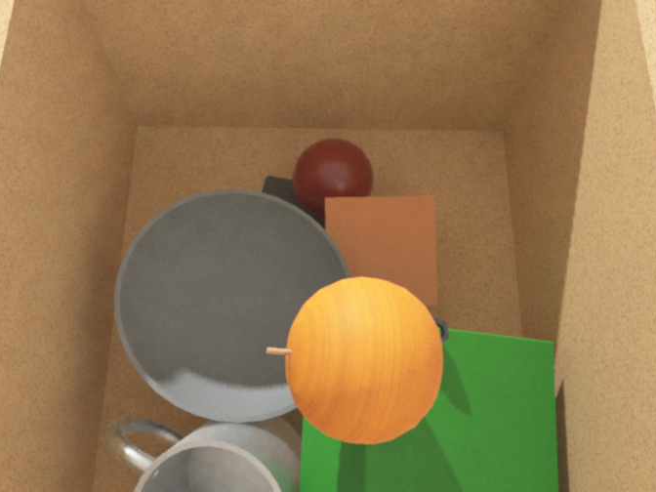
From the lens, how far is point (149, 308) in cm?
42.7

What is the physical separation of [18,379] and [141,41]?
22.8 cm

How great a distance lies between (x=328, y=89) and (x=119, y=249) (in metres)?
0.185

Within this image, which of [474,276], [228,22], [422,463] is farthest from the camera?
[474,276]

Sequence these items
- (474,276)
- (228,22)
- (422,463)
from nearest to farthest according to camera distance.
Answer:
1. (422,463)
2. (228,22)
3. (474,276)

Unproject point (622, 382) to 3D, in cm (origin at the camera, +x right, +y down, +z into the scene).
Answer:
(13.5, 6.3, 33.2)

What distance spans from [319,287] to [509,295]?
140mm

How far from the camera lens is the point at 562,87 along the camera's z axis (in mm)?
419

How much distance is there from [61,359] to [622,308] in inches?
11.35

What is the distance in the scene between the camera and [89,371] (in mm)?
436

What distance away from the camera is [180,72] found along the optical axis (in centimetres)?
48.1

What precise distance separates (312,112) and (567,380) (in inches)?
10.14

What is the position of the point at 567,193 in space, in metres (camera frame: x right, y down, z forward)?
(0.135, -0.030, 0.408)

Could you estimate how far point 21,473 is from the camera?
0.336 meters

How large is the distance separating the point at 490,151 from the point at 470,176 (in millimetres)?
27

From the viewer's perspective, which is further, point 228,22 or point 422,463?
point 228,22

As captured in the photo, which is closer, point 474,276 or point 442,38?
point 442,38

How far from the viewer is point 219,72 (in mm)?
481

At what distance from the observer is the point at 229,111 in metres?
0.526

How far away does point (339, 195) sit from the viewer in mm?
474

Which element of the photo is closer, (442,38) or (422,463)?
(422,463)

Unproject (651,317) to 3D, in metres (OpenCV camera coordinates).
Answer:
(0.136, 0.030, 0.305)

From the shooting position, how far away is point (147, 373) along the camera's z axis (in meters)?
0.394
